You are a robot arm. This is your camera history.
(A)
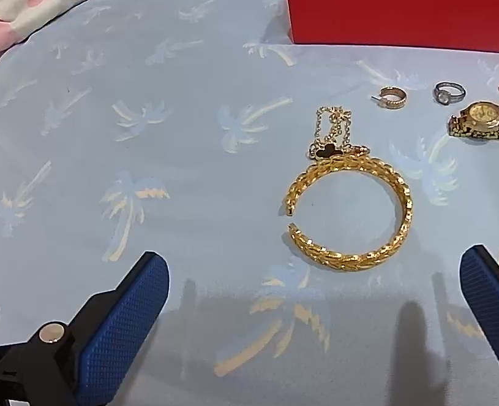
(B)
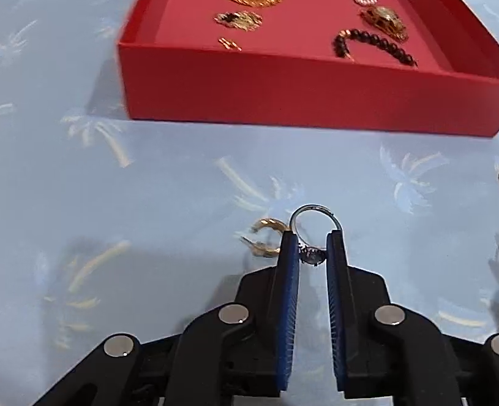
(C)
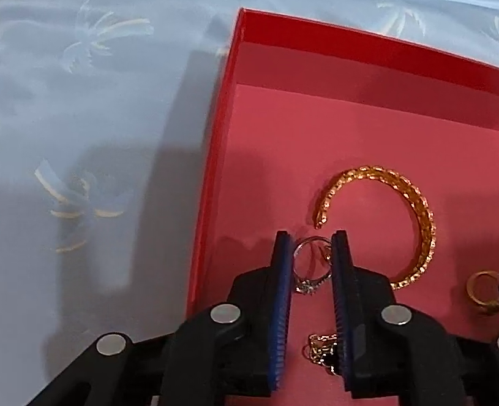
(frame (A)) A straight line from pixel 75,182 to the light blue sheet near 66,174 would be 12 millimeters long.
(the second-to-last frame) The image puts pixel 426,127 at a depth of 205 millimeters.
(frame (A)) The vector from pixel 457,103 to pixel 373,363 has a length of 161 millimeters.
